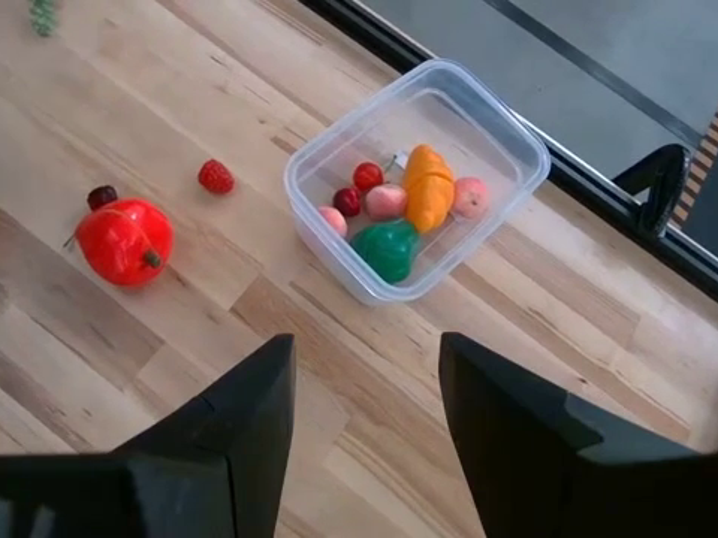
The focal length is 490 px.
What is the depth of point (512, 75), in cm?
163.6
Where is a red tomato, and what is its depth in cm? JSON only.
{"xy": [124, 232], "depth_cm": 31.1}
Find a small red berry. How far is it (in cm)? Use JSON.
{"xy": [217, 180], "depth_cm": 37.2}
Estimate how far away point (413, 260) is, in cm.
35.9
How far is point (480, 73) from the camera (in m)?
1.614
